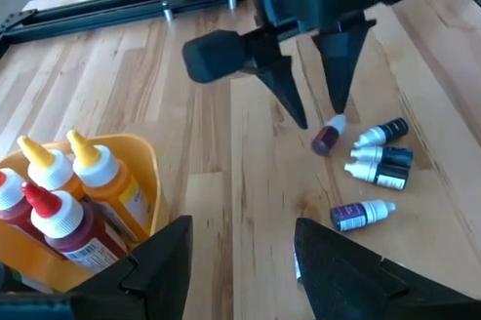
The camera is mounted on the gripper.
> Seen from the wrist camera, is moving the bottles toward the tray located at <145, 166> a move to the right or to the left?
left
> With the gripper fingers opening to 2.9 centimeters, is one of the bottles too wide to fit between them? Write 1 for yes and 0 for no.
0
